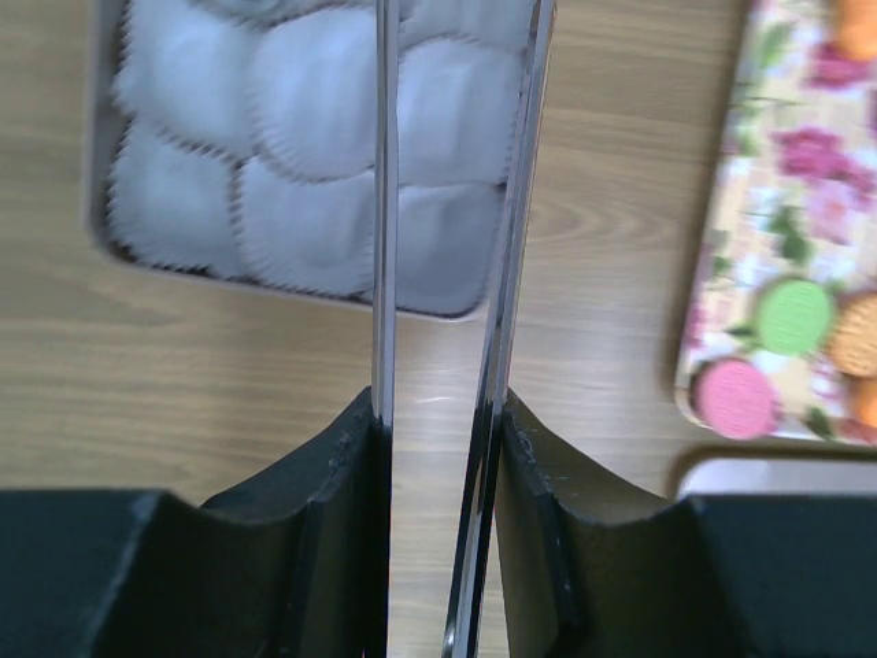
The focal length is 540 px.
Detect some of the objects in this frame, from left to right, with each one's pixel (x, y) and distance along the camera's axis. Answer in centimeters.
- pink round disc: [733, 398]; 30.4 cm
- green round disc: [795, 317]; 30.2 cm
- floral tray: [795, 188]; 29.4 cm

